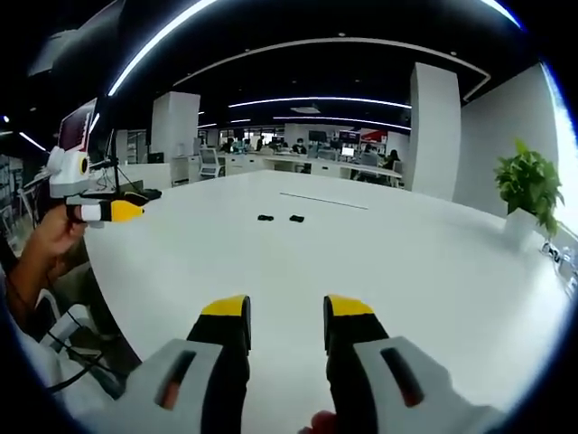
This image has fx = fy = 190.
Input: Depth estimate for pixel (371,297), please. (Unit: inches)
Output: 7.8 in
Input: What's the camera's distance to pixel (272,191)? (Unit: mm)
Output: 673 mm
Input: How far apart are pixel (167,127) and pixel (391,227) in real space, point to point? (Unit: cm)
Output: 515.3 cm
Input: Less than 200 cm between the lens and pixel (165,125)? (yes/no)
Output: no
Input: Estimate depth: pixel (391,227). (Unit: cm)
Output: 40.9 cm
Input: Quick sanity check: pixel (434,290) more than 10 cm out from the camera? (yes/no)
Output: yes
